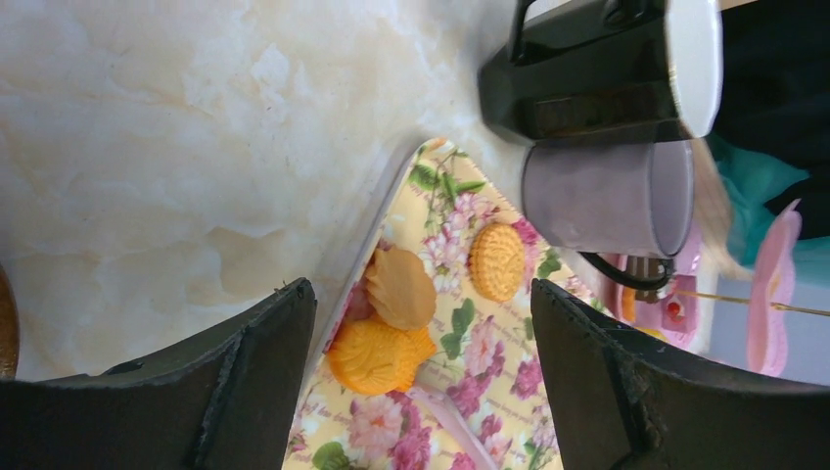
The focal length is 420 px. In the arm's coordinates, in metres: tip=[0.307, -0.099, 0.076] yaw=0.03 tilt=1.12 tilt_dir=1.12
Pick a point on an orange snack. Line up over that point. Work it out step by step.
Orange snack: pixel (376, 354)
Spot straight below the gripper: (350, 284)
Gap right in the image ≈ 0.012 m
Gap up in the image ≈ -0.031 m
Image right, in the arm's axes = (cos(yaw), sin(yaw)) = (cos(0.03), sin(0.03)) = (1.000, 0.030)
Image up, in the arm's axes = (-sin(yaw), cos(yaw)) = (-0.030, 1.000)
Move = gap right × image right + gap up × image up = 0.012 × (1.000, 0.030) + (-0.031) × (-0.030, 1.000) = (0.013, -0.031) m
New position = tip + move = (0.307, -0.099) + (0.013, -0.031) = (0.320, -0.130) m
Length of the move = √(0.013² + (-0.031)²) = 0.034 m
Lined up to begin with (within 0.02 m)? 0.034 ≥ 0.02, so no
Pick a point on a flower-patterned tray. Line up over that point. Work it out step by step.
Flower-patterned tray: pixel (355, 431)
Spot straight below the gripper: (350, 284)
Gap right in the image ≈ 0.016 m
Gap up in the image ≈ -0.072 m
Image right, in the arm's axes = (cos(yaw), sin(yaw)) = (cos(0.03), sin(0.03)) = (1.000, 0.030)
Image up, in the arm's axes = (-sin(yaw), cos(yaw)) = (-0.030, 1.000)
Move = gap right × image right + gap up × image up = 0.016 × (1.000, 0.030) + (-0.072) × (-0.030, 1.000) = (0.018, -0.072) m
New position = tip + move = (0.307, -0.099) + (0.018, -0.072) = (0.325, -0.171) m
Length of the move = √(0.018² + (-0.072)²) = 0.074 m
Lined up to begin with (within 0.02 m)? 0.074 ≥ 0.02, so no
